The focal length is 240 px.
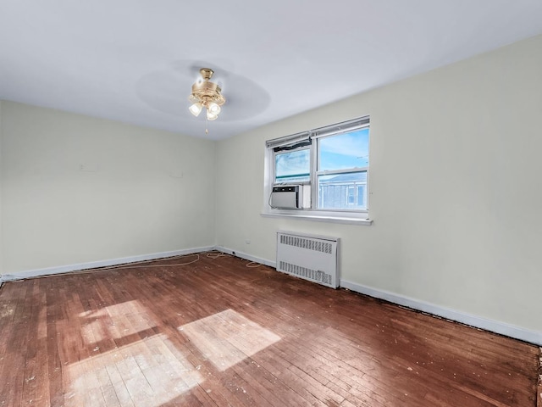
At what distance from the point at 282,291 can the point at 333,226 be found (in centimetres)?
106

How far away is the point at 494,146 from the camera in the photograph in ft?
6.79

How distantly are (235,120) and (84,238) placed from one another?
9.80ft

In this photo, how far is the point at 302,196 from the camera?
371cm

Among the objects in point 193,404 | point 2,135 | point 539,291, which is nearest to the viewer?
point 193,404

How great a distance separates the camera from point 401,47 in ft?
6.71

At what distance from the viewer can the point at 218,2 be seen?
1.58 metres

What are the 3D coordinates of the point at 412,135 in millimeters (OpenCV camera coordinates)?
(1475, -713, 2545)

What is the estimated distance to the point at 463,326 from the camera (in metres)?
2.17

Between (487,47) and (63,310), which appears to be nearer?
(487,47)

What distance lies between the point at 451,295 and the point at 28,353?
138 inches

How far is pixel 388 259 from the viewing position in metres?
2.70

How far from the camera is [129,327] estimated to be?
2146 millimetres

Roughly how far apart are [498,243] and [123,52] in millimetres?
3623

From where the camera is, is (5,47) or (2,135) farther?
(2,135)

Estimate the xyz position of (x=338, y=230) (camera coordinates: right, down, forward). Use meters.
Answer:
(0.88, 0.35, 3.17)

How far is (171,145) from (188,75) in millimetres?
2413

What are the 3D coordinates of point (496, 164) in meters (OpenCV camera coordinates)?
(1.91, -0.33, 2.06)

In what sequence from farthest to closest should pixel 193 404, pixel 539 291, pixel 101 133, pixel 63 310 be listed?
pixel 101 133 → pixel 63 310 → pixel 539 291 → pixel 193 404

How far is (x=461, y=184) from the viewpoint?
7.32 feet

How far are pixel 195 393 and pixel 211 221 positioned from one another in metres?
4.01

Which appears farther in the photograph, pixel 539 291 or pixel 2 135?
pixel 2 135

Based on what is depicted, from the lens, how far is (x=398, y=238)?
2627 mm
